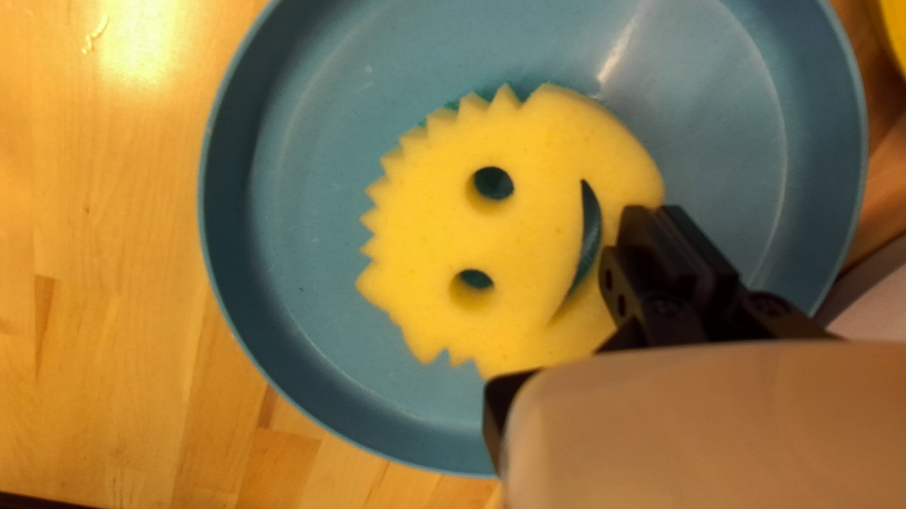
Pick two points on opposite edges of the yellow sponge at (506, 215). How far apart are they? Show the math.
Actual size ≈ 9.9 cm
Edges: (453, 365), (554, 85)
Size in the image = √((554 − 453)² + (365 − 85)²) = 298 px
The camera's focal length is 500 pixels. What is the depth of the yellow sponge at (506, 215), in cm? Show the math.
Distance from the camera = focal length × actual size / size in the image = 500 × 9.9 / 298 = 16.6 cm
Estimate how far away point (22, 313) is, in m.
0.225
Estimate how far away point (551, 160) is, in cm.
15.4
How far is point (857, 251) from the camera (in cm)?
22.9
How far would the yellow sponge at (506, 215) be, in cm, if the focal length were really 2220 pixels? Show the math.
Distance from the camera = focal length × actual size / size in the image = 2220 × 9.9 / 298 = 73.8 cm
